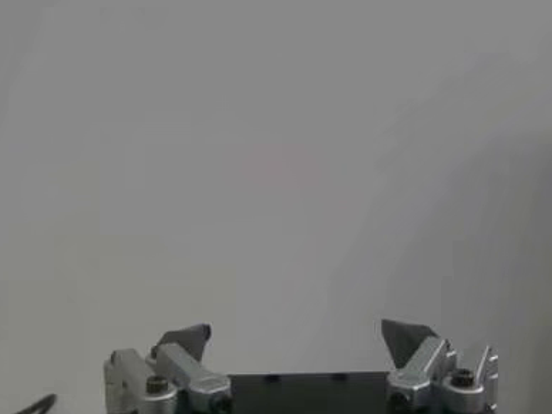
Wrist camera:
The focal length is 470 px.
1. From the camera's point of view, is the point at (430, 309) more than 100 centimeters away?
no
2. For this image, determine the depth of the point at (332, 319).
53.4 centimeters
3. How far away does the point at (87, 214) sit from the point where this was shot?
51.3 centimeters
4. Give an estimate of the distance between the point at (332, 319) and the point at (87, 214).
29.7 centimeters
5. how far the point at (430, 309) from the point at (168, 84)
39.5 centimeters
6. Let me check the distance from the point at (298, 177) to the point at (238, 66).
14.0 centimeters
